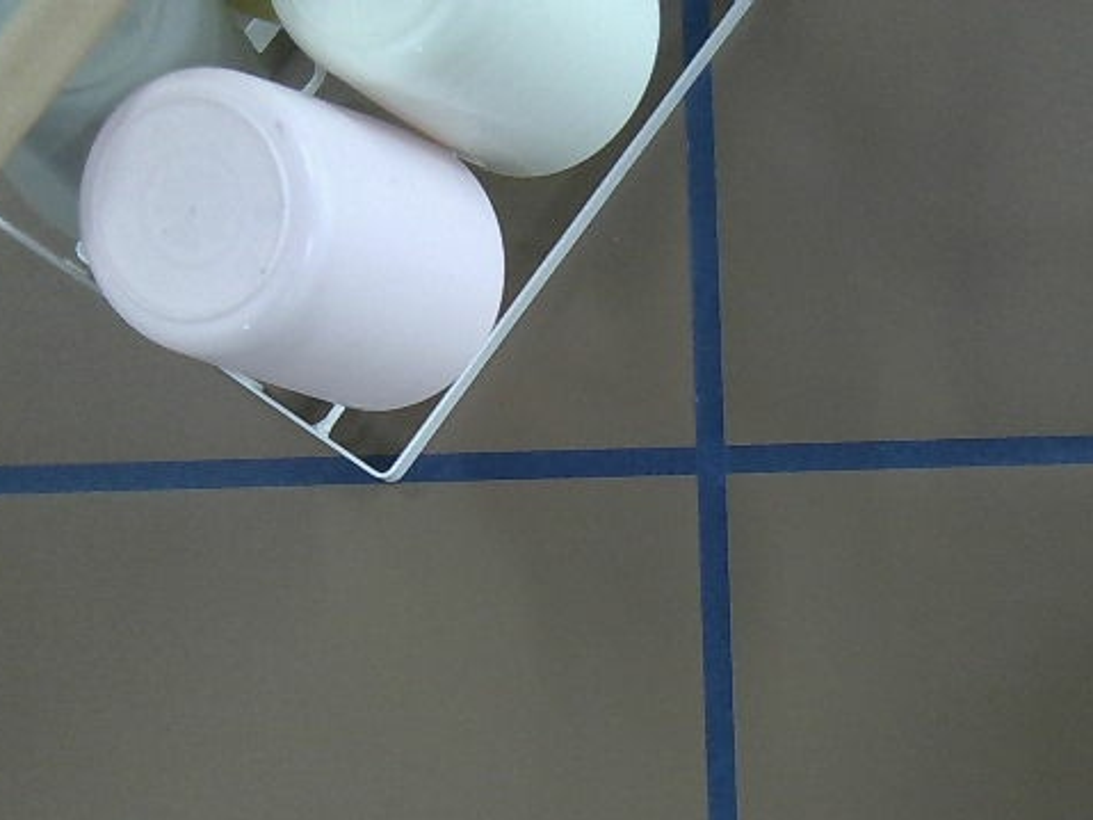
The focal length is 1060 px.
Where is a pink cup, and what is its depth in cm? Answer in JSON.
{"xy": [274, 234], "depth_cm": 20.7}
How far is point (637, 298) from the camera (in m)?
0.37
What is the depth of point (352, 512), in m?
0.37
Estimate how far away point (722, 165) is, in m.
0.38
